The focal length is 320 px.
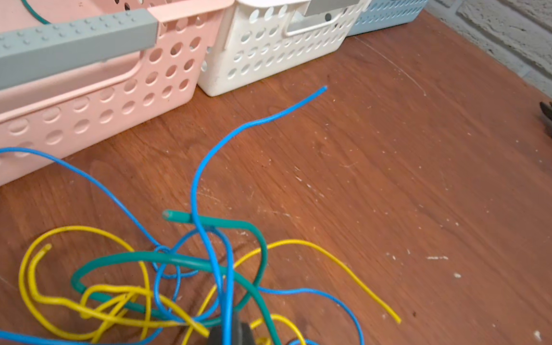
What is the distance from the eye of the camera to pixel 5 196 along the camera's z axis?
14.7 centimetres

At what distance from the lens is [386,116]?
0.33 m

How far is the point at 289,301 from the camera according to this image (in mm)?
179

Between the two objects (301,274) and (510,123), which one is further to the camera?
(510,123)

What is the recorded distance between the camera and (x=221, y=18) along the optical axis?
0.19 meters

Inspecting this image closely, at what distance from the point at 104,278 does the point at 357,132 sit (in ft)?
0.74

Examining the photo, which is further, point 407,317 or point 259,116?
point 259,116

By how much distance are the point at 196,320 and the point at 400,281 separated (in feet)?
0.43

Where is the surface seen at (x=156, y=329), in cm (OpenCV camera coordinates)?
(-5.4, 6.6, 14.5)

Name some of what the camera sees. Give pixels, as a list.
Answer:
- blue cable (201, 174)

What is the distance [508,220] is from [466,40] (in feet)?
1.16

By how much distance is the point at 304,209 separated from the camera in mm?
220

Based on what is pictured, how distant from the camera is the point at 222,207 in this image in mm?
196

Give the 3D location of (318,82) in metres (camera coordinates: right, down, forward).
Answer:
(0.039, -0.083, 0.318)

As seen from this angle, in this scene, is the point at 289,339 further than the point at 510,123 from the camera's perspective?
No

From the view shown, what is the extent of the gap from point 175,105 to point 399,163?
0.19 m

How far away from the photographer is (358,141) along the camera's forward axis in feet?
0.94

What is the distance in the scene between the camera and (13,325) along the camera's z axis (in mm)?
124
